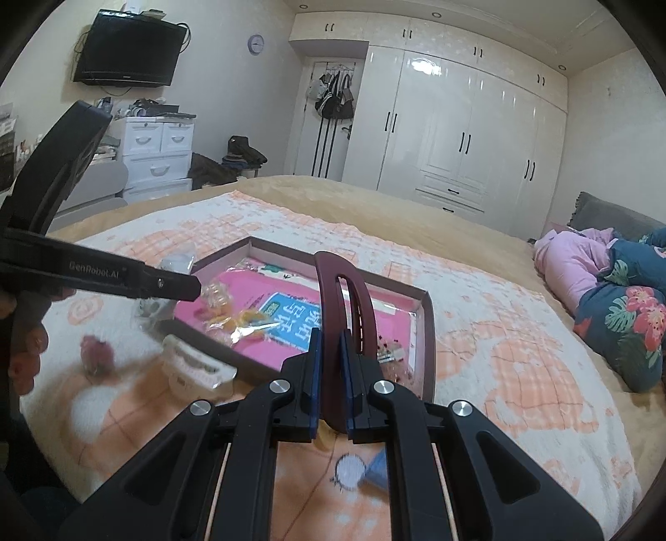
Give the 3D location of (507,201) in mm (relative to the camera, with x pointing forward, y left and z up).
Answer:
(2146, -1862, 760)

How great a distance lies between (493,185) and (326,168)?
6.777ft

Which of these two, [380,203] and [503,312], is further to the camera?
[380,203]

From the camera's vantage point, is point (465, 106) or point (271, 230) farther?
point (465, 106)

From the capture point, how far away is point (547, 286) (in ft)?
2.25

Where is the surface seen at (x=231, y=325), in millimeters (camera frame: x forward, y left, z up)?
(249, 103, -54)

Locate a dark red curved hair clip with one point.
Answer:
(341, 299)

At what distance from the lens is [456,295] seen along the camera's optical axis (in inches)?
16.76

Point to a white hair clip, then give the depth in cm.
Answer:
(193, 368), 17.7 cm

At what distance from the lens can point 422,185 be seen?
2.42 metres

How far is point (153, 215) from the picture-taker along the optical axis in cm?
49.4

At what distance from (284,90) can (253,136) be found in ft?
2.73

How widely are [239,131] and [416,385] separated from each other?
8.961 feet

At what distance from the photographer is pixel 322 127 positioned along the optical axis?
2969 mm

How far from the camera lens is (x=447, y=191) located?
234.8 cm

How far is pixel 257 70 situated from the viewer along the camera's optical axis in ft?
6.48

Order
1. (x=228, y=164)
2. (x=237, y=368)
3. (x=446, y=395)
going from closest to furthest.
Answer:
(x=237, y=368) < (x=446, y=395) < (x=228, y=164)

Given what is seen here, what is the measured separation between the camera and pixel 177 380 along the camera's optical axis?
16.9 centimetres

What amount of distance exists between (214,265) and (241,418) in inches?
12.43
